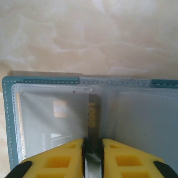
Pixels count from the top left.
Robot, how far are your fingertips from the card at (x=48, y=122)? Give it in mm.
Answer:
34 millimeters
